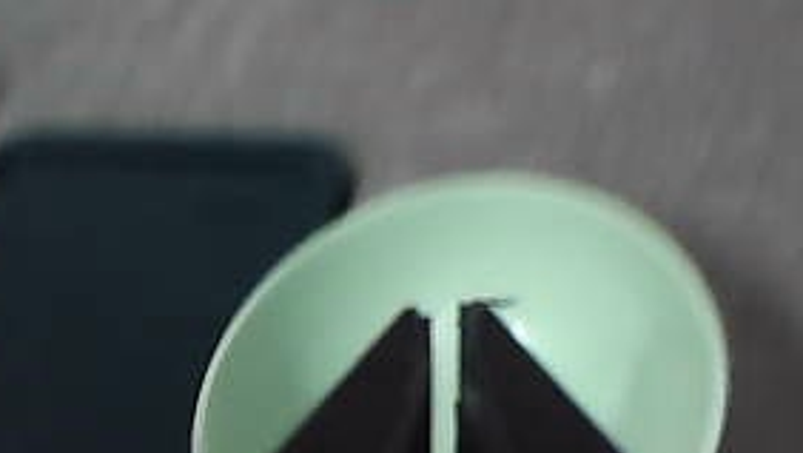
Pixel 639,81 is 0 centimeters above the table.
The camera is 32 centimeters above the table.
